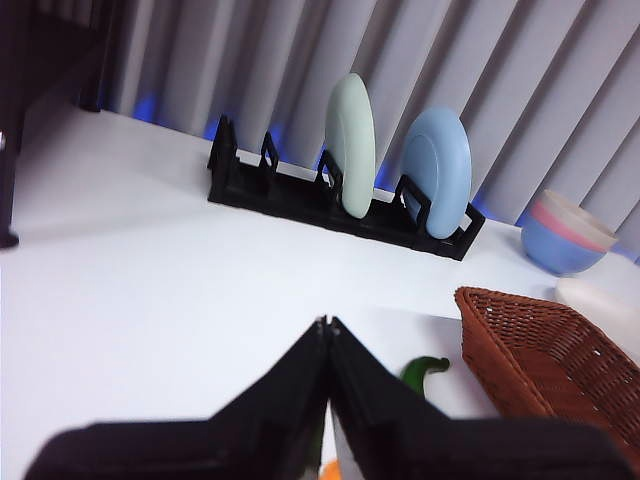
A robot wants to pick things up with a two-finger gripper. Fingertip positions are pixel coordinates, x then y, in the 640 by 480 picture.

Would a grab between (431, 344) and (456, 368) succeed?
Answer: No

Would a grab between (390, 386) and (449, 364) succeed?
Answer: No

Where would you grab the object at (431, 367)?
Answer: [[403, 362], [431, 393]]

